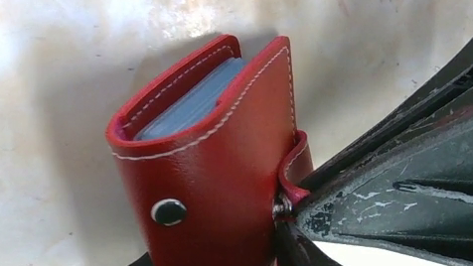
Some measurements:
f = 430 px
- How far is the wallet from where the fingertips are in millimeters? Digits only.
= 63
